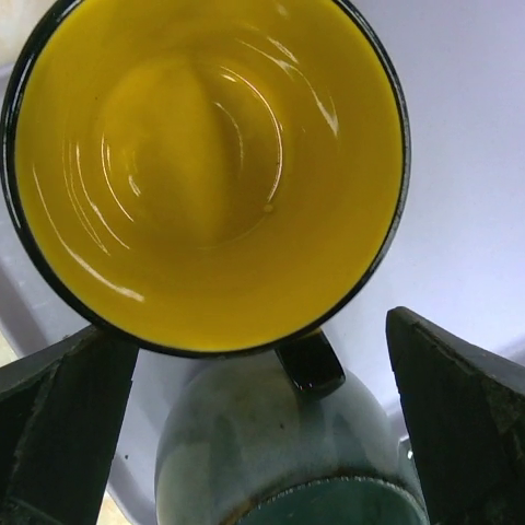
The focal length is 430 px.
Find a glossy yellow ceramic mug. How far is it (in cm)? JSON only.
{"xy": [206, 153], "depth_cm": 16.0}
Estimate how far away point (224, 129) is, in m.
0.158
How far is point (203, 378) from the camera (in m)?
0.164
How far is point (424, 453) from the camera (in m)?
0.113
